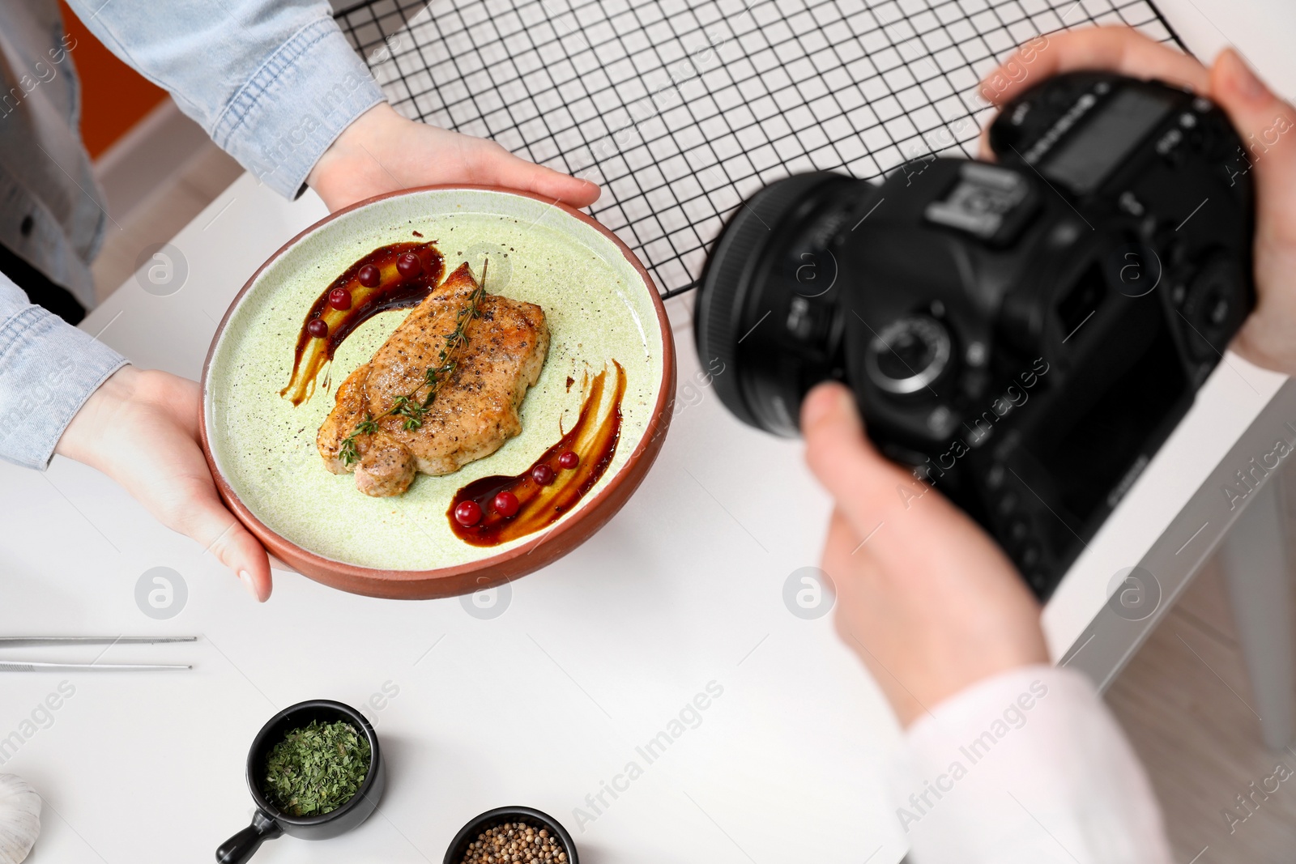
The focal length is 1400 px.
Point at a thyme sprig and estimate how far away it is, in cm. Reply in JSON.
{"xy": [431, 380], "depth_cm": 66.6}
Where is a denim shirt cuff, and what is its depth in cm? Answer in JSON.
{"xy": [297, 106], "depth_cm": 74.2}
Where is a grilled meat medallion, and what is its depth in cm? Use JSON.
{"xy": [457, 401], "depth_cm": 65.7}
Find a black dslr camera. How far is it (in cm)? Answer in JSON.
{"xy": [1002, 302], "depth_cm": 47.9}
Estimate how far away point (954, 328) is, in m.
0.485
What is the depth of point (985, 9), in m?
0.804
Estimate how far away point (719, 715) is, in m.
0.639
